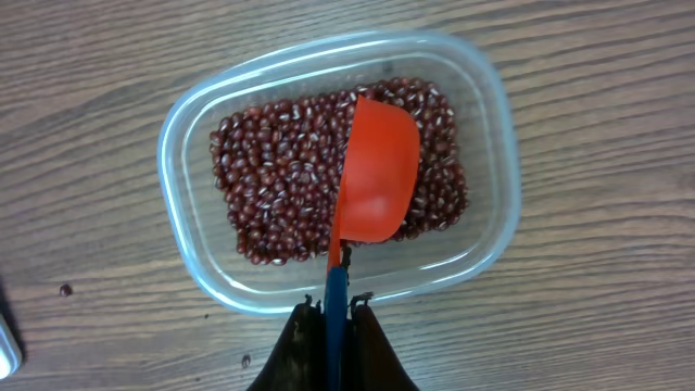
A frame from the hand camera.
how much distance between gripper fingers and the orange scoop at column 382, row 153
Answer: Approximately 62 millimeters.
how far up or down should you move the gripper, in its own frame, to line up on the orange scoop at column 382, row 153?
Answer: Up by 31 millimeters.
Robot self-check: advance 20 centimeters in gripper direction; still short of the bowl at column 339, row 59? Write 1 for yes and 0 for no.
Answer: 0
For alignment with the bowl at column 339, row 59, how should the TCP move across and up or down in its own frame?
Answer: Left by 3 millimeters and up by 61 millimeters.
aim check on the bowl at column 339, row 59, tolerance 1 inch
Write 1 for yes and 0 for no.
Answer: 0
